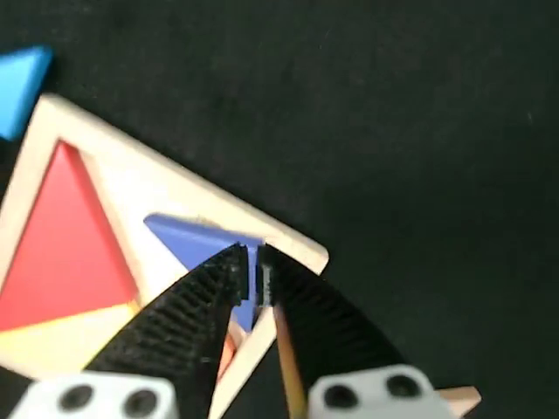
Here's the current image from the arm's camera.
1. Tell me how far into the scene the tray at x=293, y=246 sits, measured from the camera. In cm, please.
16.0 cm
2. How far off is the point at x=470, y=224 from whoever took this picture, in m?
0.167 m
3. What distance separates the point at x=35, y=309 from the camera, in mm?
167 mm
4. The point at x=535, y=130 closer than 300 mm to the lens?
Yes
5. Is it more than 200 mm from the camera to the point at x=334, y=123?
No
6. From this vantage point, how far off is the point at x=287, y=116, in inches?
6.0 in
